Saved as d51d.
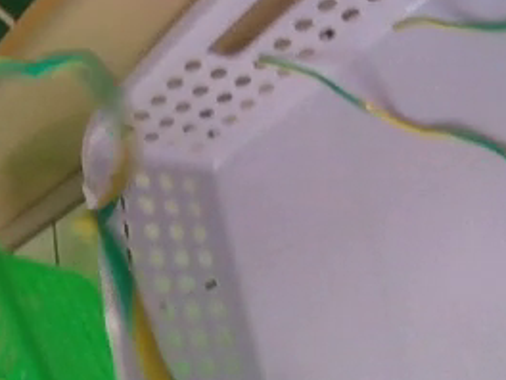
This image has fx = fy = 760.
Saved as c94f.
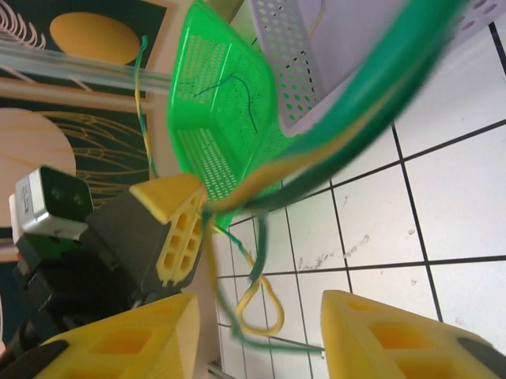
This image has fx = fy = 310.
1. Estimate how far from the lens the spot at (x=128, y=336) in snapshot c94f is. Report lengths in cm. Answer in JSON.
{"result_cm": 7}
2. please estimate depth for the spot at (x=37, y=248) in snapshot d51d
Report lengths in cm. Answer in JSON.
{"result_cm": 60}
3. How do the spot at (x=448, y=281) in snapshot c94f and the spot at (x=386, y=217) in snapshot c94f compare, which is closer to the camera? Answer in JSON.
{"result": "spot at (x=448, y=281) in snapshot c94f"}
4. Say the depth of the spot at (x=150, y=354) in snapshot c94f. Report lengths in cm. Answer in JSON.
{"result_cm": 6}
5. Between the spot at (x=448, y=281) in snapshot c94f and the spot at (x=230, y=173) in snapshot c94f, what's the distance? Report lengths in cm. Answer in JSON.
{"result_cm": 40}
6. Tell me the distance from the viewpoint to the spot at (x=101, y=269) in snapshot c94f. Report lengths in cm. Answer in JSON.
{"result_cm": 18}
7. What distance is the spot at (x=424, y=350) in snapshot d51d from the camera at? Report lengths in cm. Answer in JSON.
{"result_cm": 32}
